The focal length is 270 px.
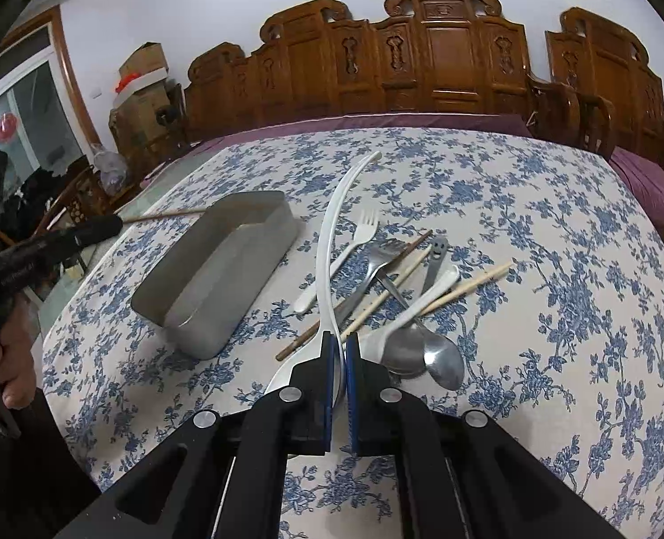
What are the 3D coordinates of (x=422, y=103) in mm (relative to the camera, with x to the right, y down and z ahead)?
(389, -727, 988)

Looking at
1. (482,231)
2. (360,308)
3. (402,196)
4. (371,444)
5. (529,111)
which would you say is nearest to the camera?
(371,444)

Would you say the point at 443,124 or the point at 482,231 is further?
the point at 443,124

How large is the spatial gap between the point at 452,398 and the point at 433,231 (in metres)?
0.185

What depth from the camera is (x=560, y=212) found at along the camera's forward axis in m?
0.263

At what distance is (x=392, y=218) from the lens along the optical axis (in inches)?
12.66

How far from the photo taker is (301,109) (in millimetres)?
1252

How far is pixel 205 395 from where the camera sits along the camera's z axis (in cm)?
20.8

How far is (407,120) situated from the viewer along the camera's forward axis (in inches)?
36.38

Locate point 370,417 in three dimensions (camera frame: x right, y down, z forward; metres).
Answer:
(0.011, 0.044, 0.072)

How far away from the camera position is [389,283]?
0.243 metres

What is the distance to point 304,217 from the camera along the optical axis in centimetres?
36.7

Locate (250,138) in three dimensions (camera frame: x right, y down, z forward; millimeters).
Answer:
(-424, -672, 1254)

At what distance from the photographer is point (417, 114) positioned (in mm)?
969

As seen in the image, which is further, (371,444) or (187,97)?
(187,97)

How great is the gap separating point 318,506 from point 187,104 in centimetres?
222.8

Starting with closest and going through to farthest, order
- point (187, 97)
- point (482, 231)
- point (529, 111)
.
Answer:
point (482, 231) < point (529, 111) < point (187, 97)

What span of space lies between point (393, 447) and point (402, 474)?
0.014m

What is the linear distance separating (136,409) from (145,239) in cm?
38.1

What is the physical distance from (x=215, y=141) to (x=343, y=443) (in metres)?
1.766

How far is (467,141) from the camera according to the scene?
1.477 feet

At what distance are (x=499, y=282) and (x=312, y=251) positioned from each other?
0.201 metres

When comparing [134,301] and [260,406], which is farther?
[134,301]
